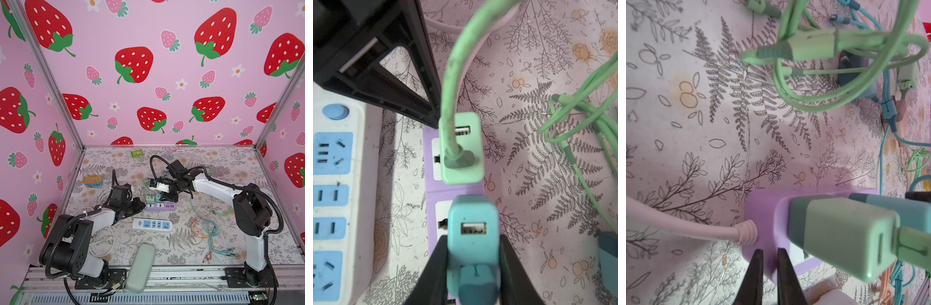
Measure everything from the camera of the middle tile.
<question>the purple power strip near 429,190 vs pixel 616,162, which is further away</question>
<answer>pixel 616,162</answer>
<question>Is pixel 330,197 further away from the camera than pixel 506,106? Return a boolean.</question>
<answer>false</answer>
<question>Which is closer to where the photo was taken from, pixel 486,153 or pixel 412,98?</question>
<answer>pixel 412,98</answer>
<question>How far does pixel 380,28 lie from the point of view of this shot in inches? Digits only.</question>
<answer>3.3</answer>
